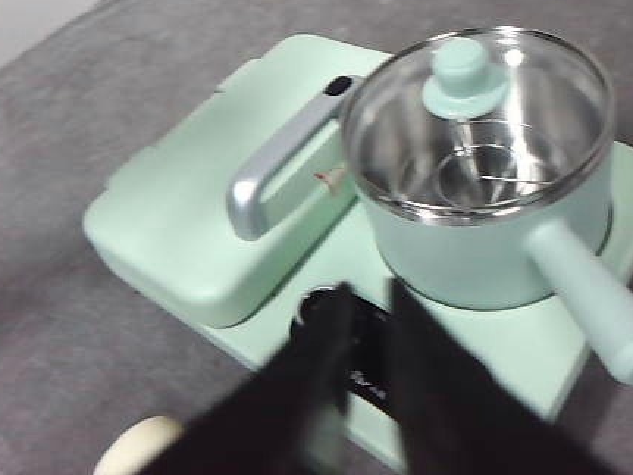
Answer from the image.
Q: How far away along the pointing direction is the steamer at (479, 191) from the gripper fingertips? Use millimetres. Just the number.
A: 251
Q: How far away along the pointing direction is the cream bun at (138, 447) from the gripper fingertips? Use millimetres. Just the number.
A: 199
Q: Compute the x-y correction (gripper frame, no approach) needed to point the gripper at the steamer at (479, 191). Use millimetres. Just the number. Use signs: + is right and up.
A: 66, -97
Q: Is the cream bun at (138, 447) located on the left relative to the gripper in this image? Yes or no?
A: yes
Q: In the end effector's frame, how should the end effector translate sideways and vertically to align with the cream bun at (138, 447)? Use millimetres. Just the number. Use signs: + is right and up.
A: -136, -239
